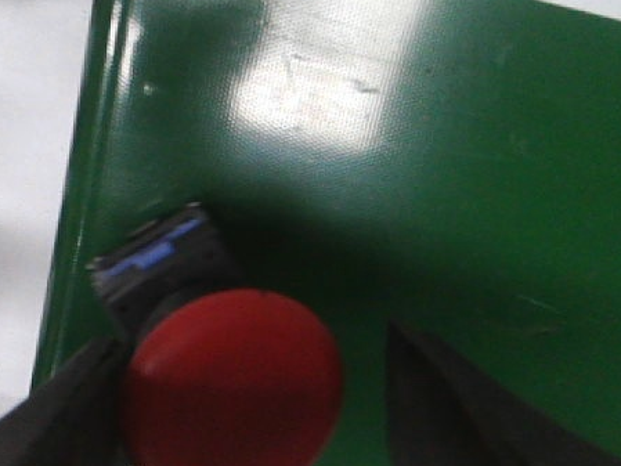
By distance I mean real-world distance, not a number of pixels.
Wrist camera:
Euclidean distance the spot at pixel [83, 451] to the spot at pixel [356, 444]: 127 millimetres
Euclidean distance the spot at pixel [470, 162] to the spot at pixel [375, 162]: 27 millimetres
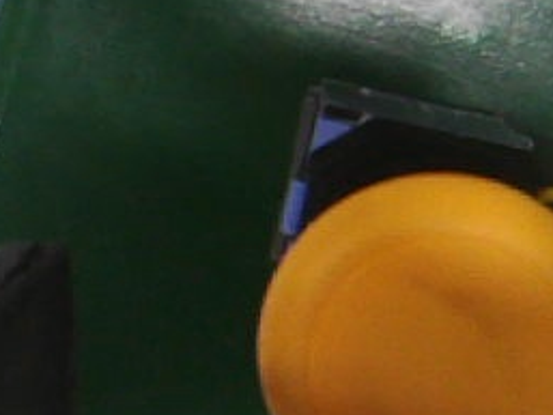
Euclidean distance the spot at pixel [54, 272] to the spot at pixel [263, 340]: 26 millimetres
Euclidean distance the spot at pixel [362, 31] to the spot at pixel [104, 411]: 81 millimetres
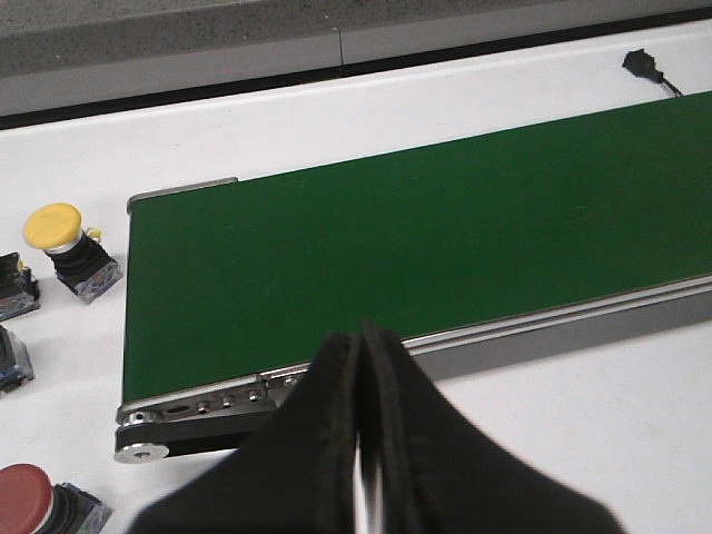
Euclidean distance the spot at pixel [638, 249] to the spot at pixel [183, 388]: 284 millimetres
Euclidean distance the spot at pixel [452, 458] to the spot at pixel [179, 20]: 497 millimetres
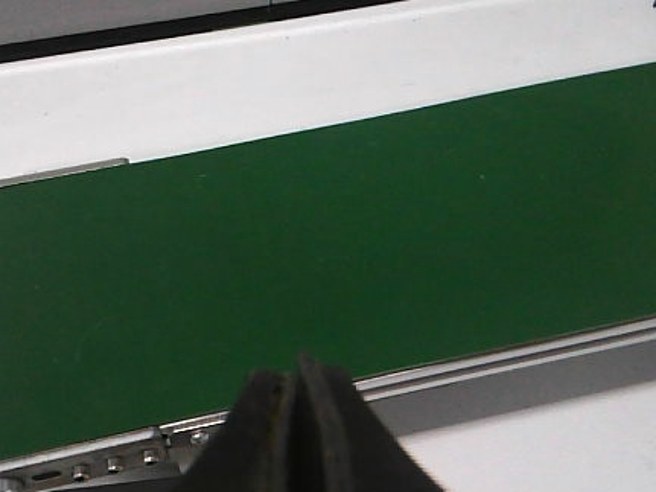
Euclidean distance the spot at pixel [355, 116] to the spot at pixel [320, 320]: 211 millimetres
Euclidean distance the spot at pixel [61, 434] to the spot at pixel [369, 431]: 242 millimetres
